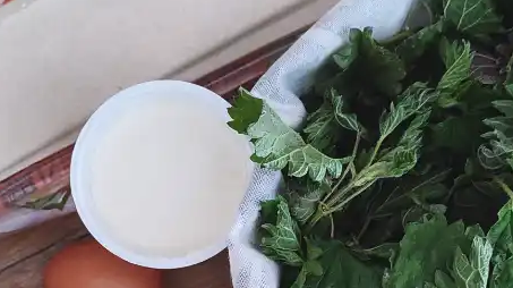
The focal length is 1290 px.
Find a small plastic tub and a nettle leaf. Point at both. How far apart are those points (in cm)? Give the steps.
Small plastic tub: pixel (161, 174), depth ≈ 57.8 cm
Nettle leaf: pixel (419, 271), depth ≈ 48.2 cm
Offset in the image plane ≈ 11.2 cm
Depth offset = 57.8 - 48.2 = 9.6 cm
Straight-line distance = √(offset in the image plane² + depth offset²) = √(11.2² + 9.6²) = 14.8 cm
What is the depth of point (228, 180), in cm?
57.9
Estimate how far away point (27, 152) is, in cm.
60.1
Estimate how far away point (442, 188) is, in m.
0.51
